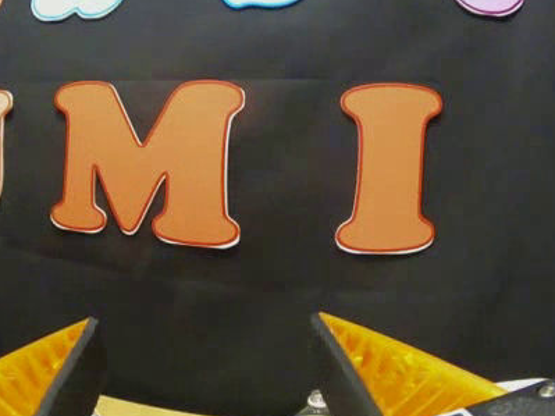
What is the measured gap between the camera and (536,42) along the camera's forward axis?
669 millimetres

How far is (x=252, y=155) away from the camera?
2.387 feet

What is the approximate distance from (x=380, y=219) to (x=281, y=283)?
20.1 centimetres

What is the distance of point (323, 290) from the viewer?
0.74m

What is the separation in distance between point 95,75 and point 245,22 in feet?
1.00

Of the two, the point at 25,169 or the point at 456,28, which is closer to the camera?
the point at 456,28

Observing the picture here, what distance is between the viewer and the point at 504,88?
0.68 metres

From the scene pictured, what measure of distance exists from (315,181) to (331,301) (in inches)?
9.12

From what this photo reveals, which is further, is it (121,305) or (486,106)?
(121,305)

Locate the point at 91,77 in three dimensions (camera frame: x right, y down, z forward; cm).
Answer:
(-34.7, -27.1, 74.1)

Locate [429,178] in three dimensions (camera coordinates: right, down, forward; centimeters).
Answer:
(25.3, -4.5, 70.8)

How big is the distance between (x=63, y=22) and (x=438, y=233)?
2.754ft

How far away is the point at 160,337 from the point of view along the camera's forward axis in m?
0.78

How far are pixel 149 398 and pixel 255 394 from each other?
21.2cm

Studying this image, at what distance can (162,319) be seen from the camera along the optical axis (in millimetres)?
775

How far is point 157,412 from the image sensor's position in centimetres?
75.1

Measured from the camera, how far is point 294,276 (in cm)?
74.3

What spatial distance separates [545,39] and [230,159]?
64.4 cm

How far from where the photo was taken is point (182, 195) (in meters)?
0.74

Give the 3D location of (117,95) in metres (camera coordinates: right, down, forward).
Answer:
(-0.288, -0.227, 0.740)
